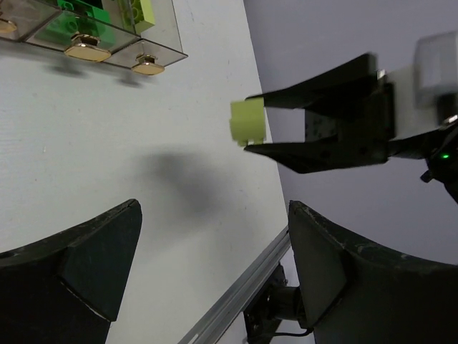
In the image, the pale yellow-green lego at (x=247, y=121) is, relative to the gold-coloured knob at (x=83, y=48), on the right.
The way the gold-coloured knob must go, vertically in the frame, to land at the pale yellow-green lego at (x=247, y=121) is down.
